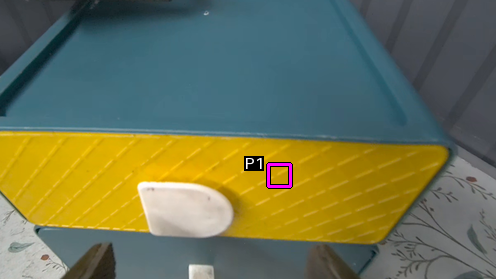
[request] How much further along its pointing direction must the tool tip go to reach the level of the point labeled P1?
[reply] Approx. 0.023 m
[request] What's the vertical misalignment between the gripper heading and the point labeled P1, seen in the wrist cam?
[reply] Up: 0.014 m
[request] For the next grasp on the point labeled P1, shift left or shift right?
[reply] Right
